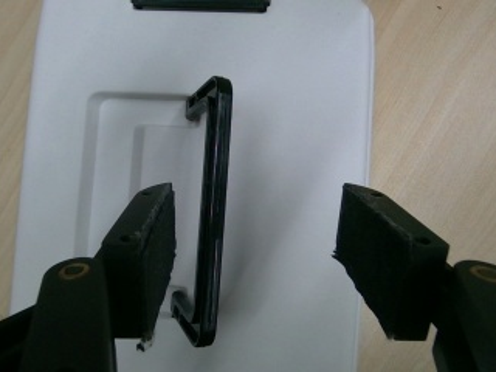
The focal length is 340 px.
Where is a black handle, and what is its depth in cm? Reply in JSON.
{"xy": [210, 101], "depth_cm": 13.4}
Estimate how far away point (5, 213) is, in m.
0.20
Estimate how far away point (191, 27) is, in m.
0.17
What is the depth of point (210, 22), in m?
0.17
